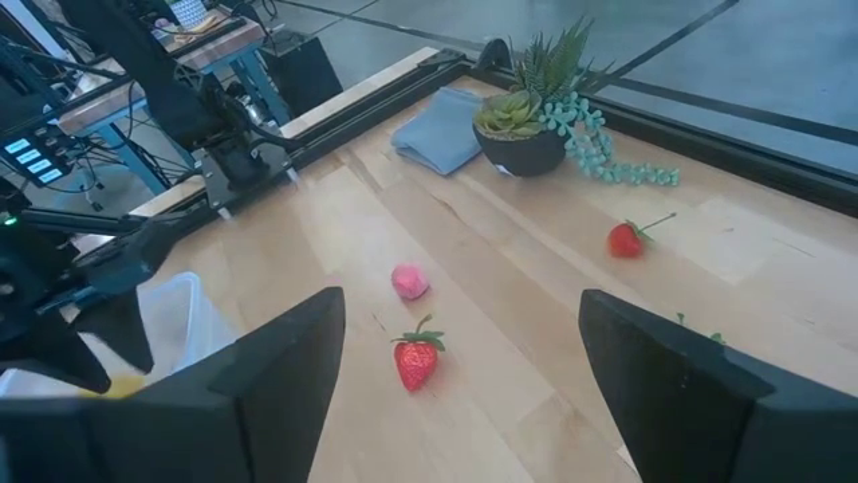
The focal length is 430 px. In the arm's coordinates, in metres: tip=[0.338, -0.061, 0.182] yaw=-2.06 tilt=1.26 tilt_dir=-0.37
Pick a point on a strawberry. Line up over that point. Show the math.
Strawberry: at (417, 361)
Spot straight below the gripper: below the image
Gap right in the image ≈ -0.081 m
Gap up in the image ≈ 0.116 m
Image right, in the arm's axes = (cos(yaw), sin(yaw)) = (cos(-2.06), sin(-2.06)) = (-0.470, -0.883)
Image up, in the arm's axes = (-sin(yaw), cos(yaw)) = (0.883, -0.470)
Move = gap right * image right + gap up * image up = -0.081 * (-0.470, -0.883) + 0.116 * (0.883, -0.470) = (0.140, 0.017) m
New position = tip + move = (0.338, -0.061) + (0.140, 0.017) = (0.478, -0.044) m
Length of the move = sqrt(0.140^2 + 0.017^2) = 0.141 m
Lined up before moving (within 0.02 m)? 0.141 >= 0.02, so no
